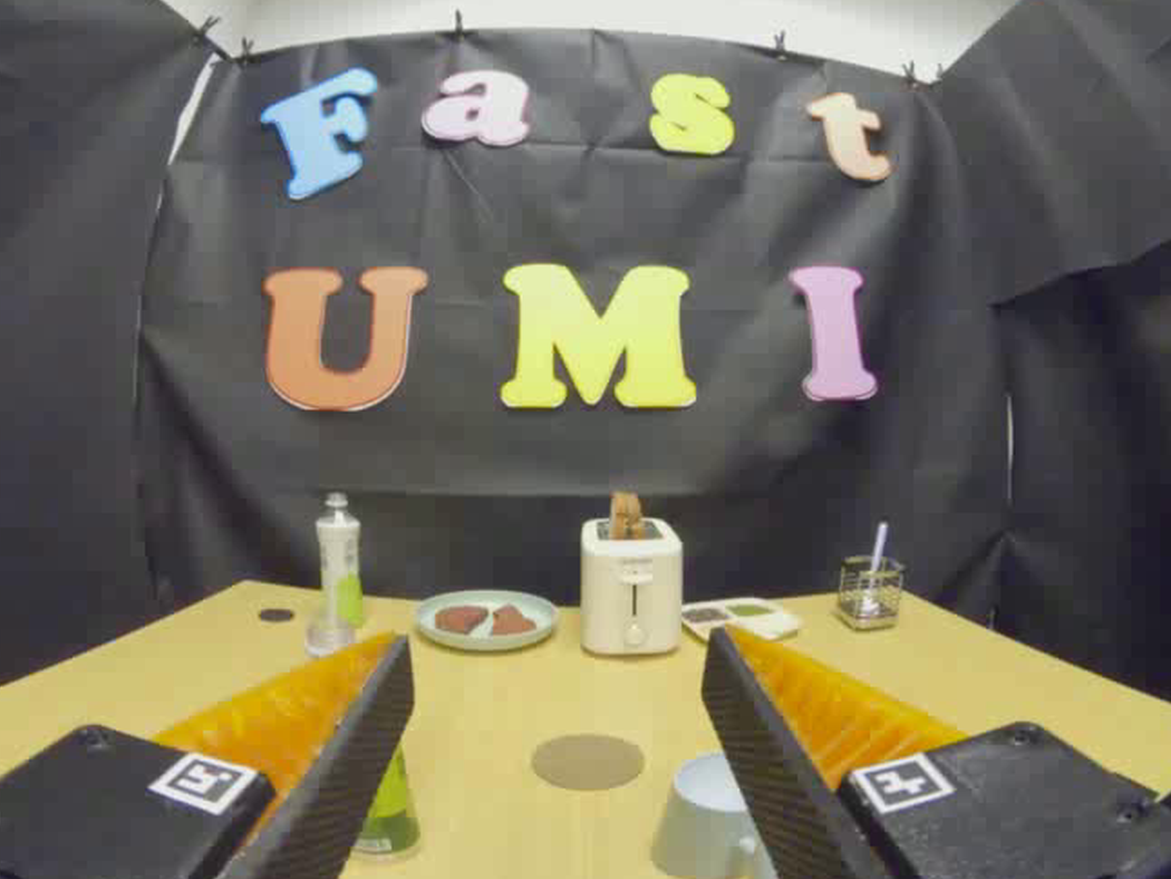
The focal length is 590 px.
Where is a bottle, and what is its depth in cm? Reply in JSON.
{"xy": [387, 818], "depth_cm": 24.4}
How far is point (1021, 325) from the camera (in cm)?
97.4
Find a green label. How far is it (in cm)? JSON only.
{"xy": [352, 598], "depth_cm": 76.1}
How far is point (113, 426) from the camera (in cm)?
86.8
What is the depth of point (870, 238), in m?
1.09
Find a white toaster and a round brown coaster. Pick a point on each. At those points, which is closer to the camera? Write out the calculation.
White toaster: pixel (631, 584), depth ≈ 69.0 cm
Round brown coaster: pixel (590, 762), depth ≈ 41.2 cm
Comparison: 41.2 < 69.0
Closer to the camera: round brown coaster
